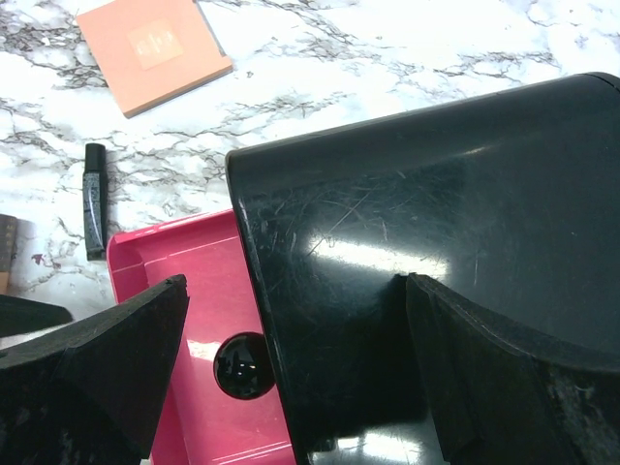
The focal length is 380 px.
Prompt: Which one's further back, the surface at <154, 303> or the surface at <78, 355>?
Response: surface at <154, 303>

Prompt: What's the camera's distance to the surface at <92, 80>, in mm?
Response: 340

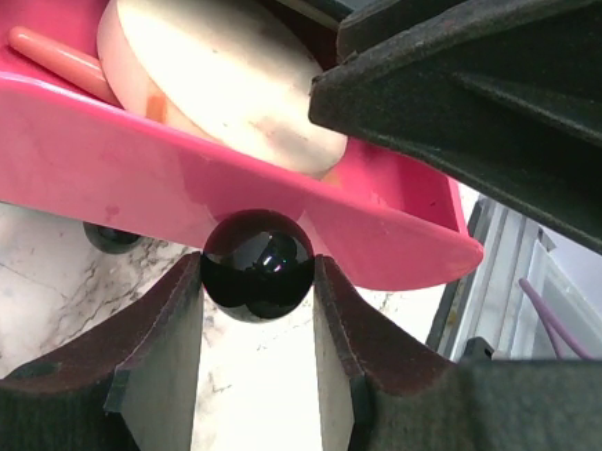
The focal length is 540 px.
Prompt: Which one's further back, the surface at <130, 360> or the surface at <119, 242>?
Response: surface at <119, 242>

Prompt: What's the camera's distance to the surface at <31, 221>, in mm?
Response: 264

